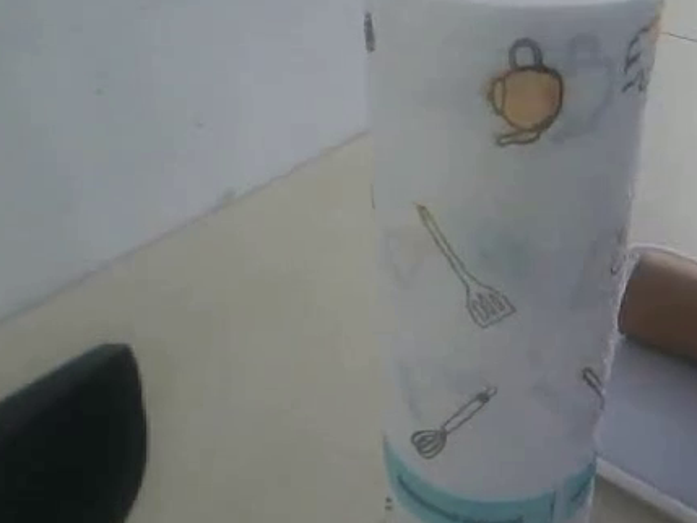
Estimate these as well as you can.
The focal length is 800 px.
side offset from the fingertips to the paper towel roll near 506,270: Right: 0.8 centimetres
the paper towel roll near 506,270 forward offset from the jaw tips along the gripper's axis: 9.4 centimetres
